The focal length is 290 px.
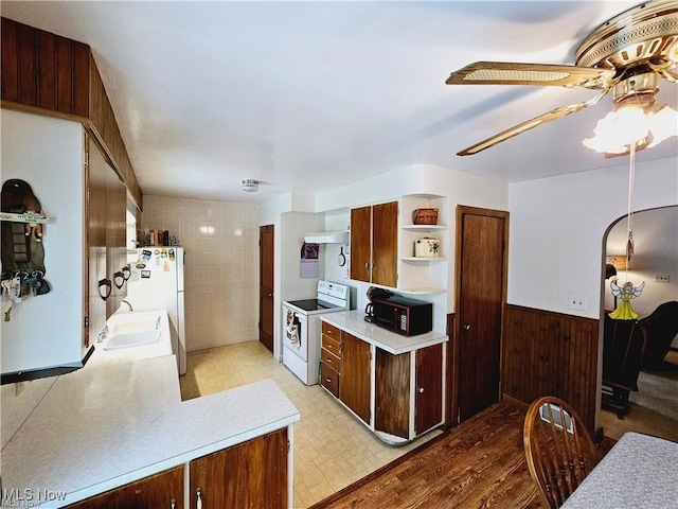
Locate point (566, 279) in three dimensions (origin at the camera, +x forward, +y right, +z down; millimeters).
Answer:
(2568, 2036, 223)

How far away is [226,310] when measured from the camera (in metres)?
4.55

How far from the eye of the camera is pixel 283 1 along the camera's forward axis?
748 millimetres

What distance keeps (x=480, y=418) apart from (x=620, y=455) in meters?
1.60

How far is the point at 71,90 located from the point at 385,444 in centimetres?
285

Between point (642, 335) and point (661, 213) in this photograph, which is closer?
point (642, 335)

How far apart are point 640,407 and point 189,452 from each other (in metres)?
4.03

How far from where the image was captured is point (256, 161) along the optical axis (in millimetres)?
2289

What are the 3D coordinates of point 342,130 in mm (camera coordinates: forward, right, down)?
(1637, 21, -705)

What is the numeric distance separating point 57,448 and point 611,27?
2.30 metres

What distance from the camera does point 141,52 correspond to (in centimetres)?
97

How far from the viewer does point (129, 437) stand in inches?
46.8

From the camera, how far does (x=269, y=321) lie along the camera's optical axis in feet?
14.4

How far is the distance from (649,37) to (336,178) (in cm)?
230

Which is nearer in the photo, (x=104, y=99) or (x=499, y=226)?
(x=104, y=99)

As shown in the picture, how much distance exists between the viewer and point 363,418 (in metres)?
2.58

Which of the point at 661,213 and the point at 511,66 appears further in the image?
the point at 661,213

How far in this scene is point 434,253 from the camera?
246 cm

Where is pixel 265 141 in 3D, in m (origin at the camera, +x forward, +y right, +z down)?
(1.83, -0.47, -0.72)

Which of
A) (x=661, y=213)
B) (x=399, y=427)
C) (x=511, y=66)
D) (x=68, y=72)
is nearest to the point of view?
(x=511, y=66)

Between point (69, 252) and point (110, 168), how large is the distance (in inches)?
24.8

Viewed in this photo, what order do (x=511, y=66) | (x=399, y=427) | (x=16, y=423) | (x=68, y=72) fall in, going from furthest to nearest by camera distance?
(x=399, y=427) > (x=16, y=423) > (x=68, y=72) > (x=511, y=66)

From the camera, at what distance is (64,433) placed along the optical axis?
120 cm
